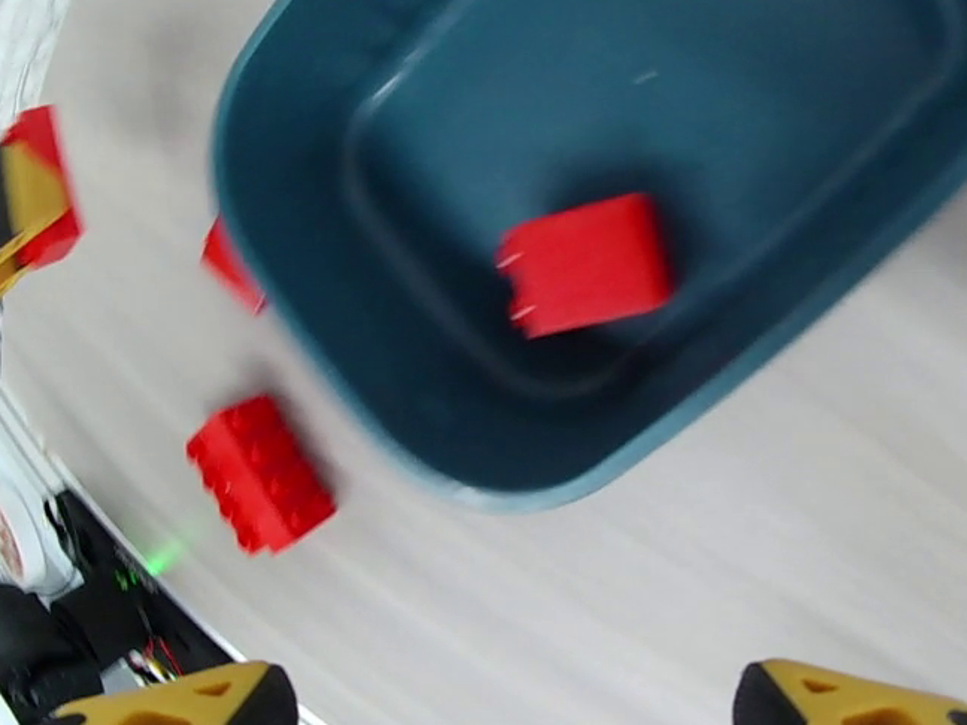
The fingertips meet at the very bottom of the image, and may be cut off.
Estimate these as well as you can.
Measured against the claw, the teal tray seen at (290, 202) lies left.
Only counting the approach direction, the teal tray seen at (290, 202) is forward of the fingertip plane by 14.2 cm.
In the end effector frame, the vertical misalignment between the approach axis and the teal tray seen at (290, 202) is 5.3 cm up.
